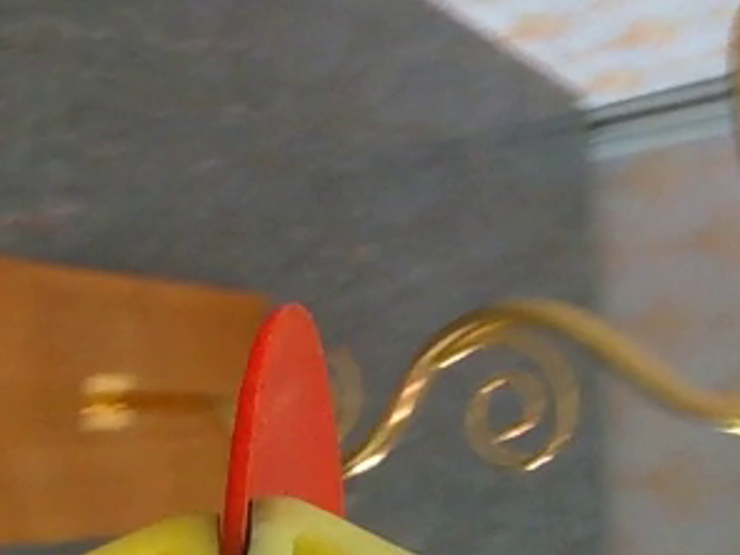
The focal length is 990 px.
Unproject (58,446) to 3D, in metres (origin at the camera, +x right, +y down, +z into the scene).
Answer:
(-0.138, 0.075, 0.428)

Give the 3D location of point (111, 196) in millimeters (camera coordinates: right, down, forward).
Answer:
(-132, -41, 490)

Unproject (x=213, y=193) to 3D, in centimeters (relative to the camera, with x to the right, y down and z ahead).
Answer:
(-8.9, -4.7, 54.9)

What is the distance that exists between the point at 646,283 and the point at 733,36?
246mm

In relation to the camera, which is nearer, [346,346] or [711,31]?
[346,346]

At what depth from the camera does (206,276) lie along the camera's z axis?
53.9cm

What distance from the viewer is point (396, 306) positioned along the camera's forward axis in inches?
26.66

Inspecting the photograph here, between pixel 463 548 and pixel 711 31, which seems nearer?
pixel 463 548

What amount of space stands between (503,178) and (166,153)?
0.365m

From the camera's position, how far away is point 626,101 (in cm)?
98.1

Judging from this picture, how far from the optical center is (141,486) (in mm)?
463

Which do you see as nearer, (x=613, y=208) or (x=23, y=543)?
(x=23, y=543)

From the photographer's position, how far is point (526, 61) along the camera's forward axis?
0.877 meters

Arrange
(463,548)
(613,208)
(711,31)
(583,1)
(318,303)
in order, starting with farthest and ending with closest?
(613,208)
(711,31)
(583,1)
(463,548)
(318,303)

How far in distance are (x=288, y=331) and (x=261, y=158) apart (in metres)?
0.473

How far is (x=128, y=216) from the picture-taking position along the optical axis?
19.60 inches

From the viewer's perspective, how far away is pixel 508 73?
84.8 cm

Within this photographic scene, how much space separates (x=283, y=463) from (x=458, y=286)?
0.636 metres

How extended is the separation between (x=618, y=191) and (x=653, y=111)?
0.085 metres

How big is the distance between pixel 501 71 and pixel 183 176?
38.9cm

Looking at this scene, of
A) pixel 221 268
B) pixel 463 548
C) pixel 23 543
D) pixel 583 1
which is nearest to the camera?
pixel 23 543

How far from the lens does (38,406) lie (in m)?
0.421

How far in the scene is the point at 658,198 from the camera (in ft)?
3.213
